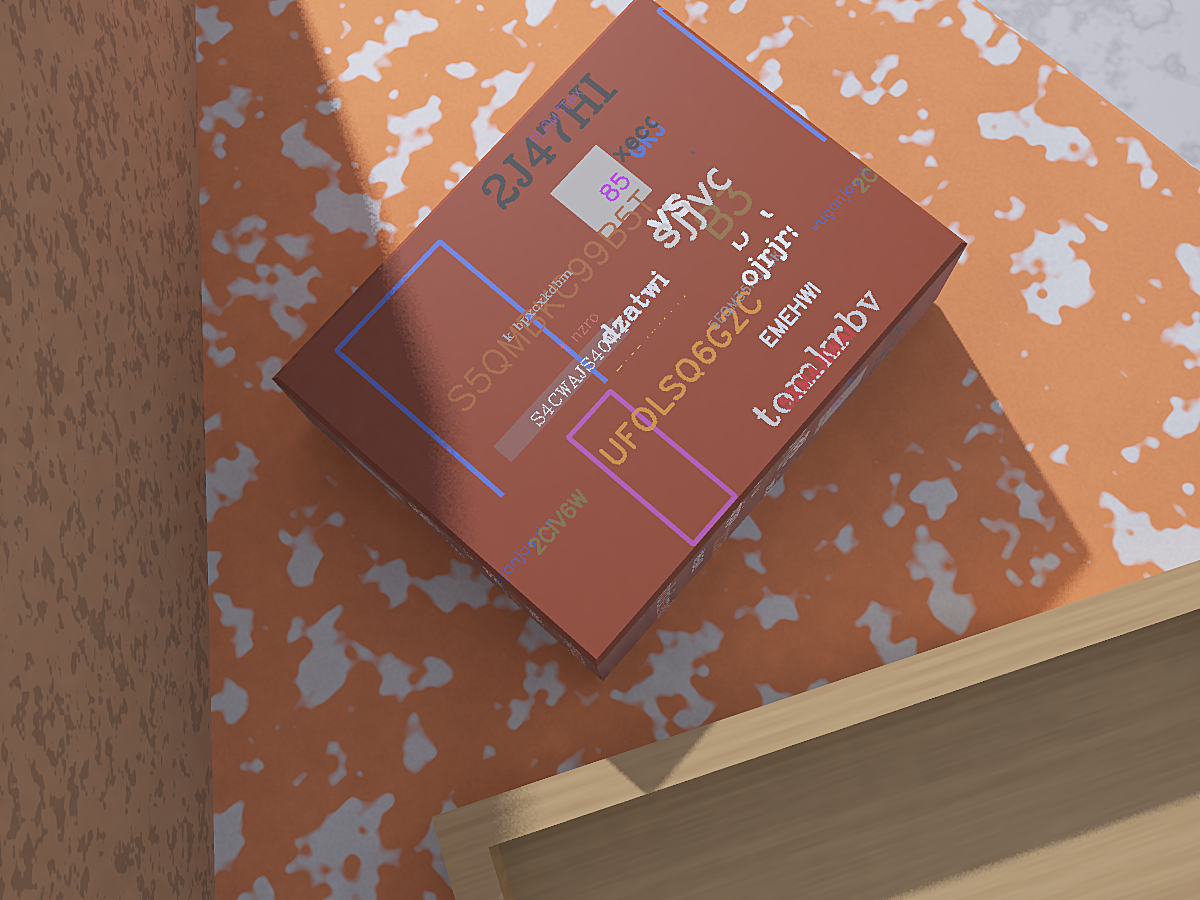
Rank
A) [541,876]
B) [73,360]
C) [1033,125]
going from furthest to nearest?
[1033,125] → [541,876] → [73,360]

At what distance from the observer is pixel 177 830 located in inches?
8.90

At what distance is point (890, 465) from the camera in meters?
0.255

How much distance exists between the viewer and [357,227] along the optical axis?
26.8 cm

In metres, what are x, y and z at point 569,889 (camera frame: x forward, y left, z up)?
(0.237, 0.005, -0.070)

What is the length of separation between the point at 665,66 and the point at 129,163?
8.7cm

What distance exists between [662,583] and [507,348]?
44mm

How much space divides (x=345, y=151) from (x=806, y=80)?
0.280ft

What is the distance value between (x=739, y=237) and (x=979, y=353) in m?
0.053

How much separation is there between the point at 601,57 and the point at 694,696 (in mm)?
106

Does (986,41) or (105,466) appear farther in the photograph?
(986,41)

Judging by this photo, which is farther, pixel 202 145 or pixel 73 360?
pixel 202 145

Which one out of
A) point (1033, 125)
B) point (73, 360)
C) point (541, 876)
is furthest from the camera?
point (1033, 125)

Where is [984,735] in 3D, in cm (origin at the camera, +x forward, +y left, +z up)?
(24.1, -6.2, -4.6)

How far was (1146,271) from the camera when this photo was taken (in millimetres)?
261

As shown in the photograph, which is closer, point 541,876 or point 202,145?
point 541,876

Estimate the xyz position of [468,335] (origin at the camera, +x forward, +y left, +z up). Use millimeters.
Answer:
(233, 21, 18)

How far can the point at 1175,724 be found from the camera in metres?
0.240

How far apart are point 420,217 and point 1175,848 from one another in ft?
0.543

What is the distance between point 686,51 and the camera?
0.243 meters

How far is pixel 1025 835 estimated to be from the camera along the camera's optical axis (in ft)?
0.777

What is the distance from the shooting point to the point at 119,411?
8.54 inches

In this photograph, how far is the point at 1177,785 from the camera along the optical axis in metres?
0.238
